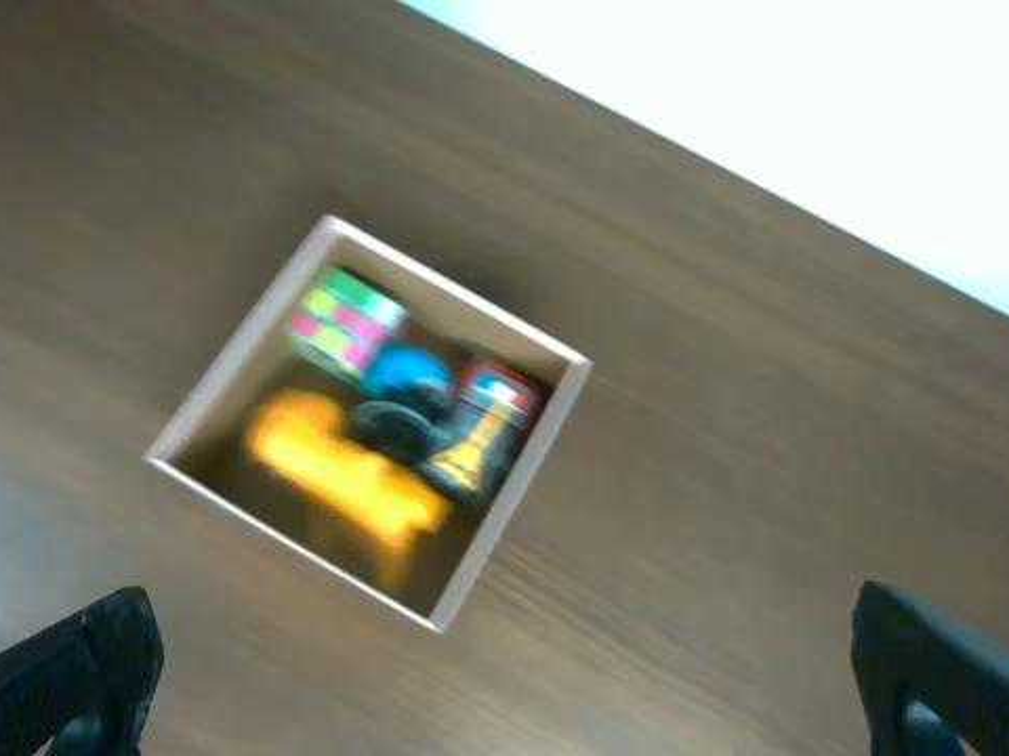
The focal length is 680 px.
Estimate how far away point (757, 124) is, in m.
0.560
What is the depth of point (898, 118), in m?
0.499
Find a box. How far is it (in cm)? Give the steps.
Pixel: (196, 452)
Endpoints: (234, 334), (521, 501)
Apparent size = √((521 − 234)² + (501 − 334)²) = 332 px
Physical size ≈ 20.7 cm
Distance = focal length × physical size / apparent size = 680 × 20.7 / 332 = 42.4 cm
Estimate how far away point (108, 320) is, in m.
0.503
